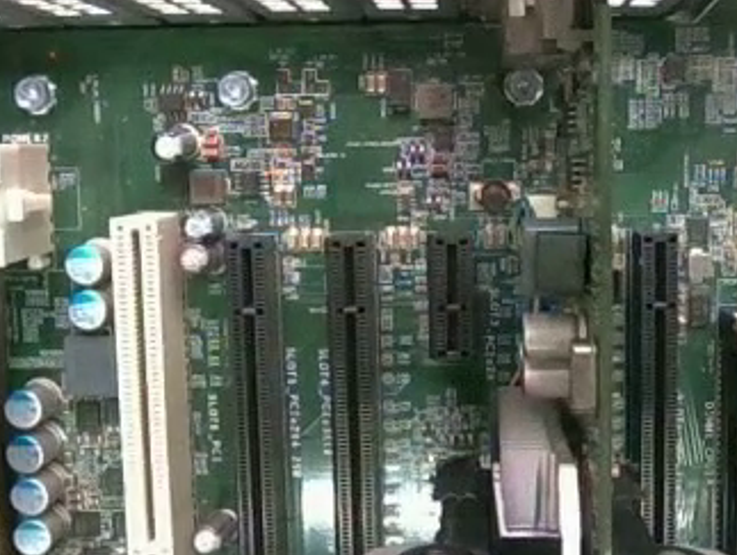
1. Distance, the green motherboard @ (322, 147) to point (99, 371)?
6.5 cm
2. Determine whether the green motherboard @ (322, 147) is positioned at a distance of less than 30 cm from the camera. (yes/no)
yes
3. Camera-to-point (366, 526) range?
19.4 cm
